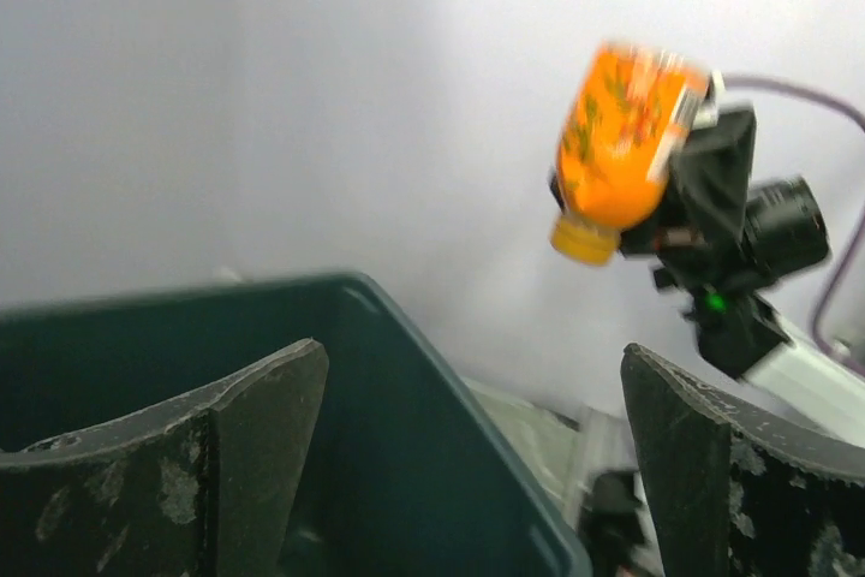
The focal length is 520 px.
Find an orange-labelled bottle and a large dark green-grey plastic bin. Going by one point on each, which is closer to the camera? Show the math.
Orange-labelled bottle: pixel (644, 89), depth ≈ 26.5 cm
Large dark green-grey plastic bin: pixel (424, 504), depth ≈ 40.2 cm
Depths: 26.5 < 40.2
Closer: orange-labelled bottle
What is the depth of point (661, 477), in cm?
11.4
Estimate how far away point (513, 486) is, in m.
0.322
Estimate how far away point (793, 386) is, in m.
0.447
